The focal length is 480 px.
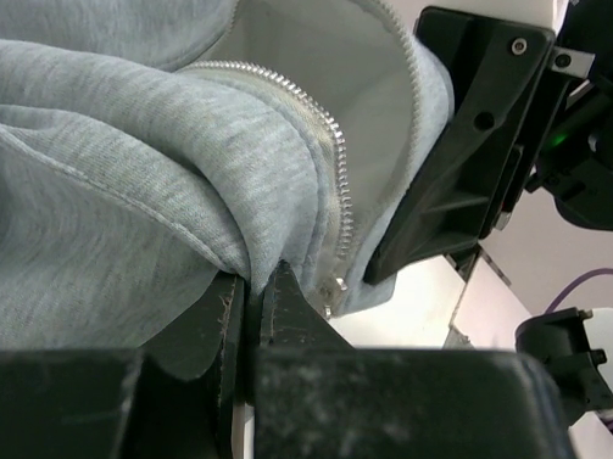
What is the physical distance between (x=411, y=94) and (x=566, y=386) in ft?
1.278

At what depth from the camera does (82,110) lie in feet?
0.462

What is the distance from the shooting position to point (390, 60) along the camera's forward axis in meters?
0.161

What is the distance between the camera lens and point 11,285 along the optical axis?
146 millimetres

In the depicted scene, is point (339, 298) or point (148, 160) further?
point (339, 298)

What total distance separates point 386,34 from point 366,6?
0.45 inches

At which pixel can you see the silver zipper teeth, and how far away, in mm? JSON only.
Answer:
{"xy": [345, 205], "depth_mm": 156}

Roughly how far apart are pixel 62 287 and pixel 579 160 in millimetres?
283

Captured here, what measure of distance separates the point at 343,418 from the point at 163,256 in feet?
0.349

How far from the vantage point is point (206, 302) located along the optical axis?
106 mm

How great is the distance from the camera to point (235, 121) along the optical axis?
130 millimetres

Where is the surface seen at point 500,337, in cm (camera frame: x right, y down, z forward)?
(26.9, 15.1, 68.2)

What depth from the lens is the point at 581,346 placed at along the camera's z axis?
44.7 cm

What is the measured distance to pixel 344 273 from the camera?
0.173m

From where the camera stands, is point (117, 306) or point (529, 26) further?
point (529, 26)

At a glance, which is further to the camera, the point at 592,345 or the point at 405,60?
the point at 592,345

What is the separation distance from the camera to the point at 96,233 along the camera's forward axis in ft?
0.445

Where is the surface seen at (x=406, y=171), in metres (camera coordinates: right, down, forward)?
(0.035, -0.021, 0.169)
